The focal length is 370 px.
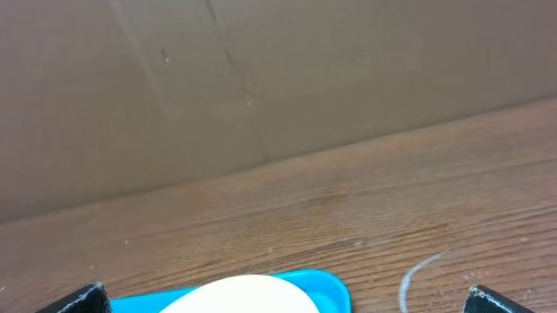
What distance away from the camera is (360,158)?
0.565 meters

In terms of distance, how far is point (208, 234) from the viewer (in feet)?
1.666

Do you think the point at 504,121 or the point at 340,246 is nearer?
the point at 340,246

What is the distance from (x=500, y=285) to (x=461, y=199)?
129 millimetres

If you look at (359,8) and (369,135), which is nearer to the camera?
(359,8)

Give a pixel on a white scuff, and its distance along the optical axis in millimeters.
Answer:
(404, 292), 308 millimeters

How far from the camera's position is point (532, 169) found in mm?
404

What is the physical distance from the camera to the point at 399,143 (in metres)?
0.570

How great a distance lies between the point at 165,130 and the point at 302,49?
283mm

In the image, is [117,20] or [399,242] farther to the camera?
[117,20]

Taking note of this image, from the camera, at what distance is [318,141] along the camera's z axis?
62.8 cm

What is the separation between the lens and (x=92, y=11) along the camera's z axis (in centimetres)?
58.0

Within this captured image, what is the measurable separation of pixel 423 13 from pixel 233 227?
1.302ft

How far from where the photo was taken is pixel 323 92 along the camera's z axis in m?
0.587

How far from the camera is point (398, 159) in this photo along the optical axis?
1.726 feet

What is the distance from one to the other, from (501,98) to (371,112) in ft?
0.637

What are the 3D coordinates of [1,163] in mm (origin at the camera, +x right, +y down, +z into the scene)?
(-577, 16, 770)

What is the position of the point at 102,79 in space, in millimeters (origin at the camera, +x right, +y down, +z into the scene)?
(-298, -130, 633)
